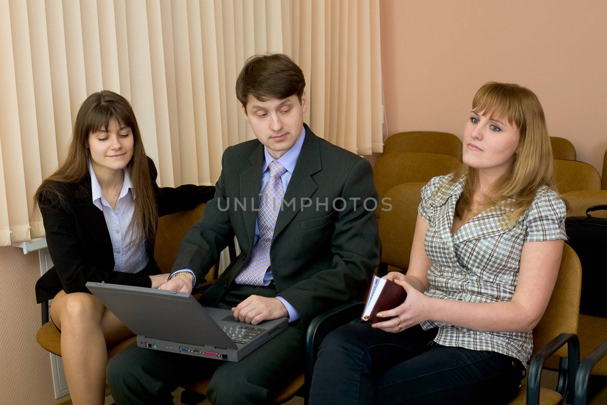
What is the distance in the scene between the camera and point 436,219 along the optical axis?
176 centimetres

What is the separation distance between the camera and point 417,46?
404cm

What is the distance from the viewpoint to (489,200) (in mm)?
1667

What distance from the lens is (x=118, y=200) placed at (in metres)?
2.19

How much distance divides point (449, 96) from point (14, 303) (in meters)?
2.98

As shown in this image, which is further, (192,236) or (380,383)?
(192,236)

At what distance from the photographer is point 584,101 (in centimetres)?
344

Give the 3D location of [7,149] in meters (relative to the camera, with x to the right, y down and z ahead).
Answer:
(-1.10, -0.20, 2.09)

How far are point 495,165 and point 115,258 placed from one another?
142 cm

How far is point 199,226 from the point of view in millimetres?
2070

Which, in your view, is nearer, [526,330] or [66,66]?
[526,330]

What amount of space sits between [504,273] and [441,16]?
277cm

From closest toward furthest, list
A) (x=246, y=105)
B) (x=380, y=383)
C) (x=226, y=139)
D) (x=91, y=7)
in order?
(x=380, y=383) → (x=246, y=105) → (x=91, y=7) → (x=226, y=139)

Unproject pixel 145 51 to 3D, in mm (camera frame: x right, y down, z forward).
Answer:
(-691, -657, 2465)

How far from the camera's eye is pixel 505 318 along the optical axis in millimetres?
1502

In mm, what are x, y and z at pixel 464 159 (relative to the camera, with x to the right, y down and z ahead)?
(490, -132, 1725)

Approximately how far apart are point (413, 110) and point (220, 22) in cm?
182

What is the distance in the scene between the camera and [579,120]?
11.4ft

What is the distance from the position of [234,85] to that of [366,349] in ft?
6.01

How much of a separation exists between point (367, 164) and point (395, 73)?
2.42 meters

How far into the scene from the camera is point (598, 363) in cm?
172

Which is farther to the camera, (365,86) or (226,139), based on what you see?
(365,86)

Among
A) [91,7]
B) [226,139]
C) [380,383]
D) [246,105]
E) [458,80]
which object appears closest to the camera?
[380,383]
